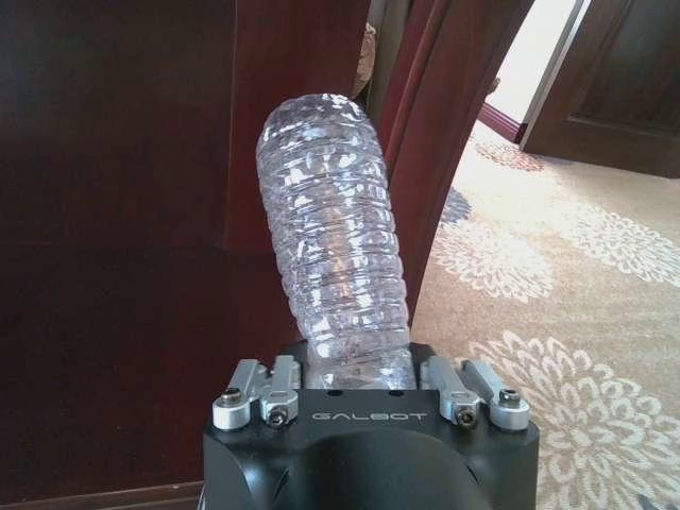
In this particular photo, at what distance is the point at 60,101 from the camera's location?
0.579 meters

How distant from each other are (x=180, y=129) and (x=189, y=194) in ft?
0.371

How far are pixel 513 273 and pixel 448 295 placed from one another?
23.3 centimetres

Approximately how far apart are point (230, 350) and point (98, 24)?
18.55 inches

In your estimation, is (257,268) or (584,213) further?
(584,213)

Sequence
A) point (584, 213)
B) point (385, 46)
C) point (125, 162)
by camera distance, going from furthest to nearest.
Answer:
point (584, 213), point (385, 46), point (125, 162)

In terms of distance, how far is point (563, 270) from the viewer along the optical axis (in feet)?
3.533

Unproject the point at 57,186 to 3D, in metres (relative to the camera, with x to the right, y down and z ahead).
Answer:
(-0.434, -0.111, 0.644)

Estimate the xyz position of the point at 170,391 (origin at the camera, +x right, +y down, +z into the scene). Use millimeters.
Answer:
(-214, 175, 536)

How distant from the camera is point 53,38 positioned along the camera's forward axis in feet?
1.754

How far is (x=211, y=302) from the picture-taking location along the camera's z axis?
2.218 ft

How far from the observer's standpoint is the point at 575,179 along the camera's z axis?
5.420ft

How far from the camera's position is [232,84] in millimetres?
613

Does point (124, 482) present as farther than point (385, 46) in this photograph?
No

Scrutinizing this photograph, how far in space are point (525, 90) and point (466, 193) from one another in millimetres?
812

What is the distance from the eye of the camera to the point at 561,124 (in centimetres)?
174.0

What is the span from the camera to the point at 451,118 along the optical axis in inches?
13.00

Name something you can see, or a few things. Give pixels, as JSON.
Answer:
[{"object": "clear bottle", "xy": [335, 244]}]
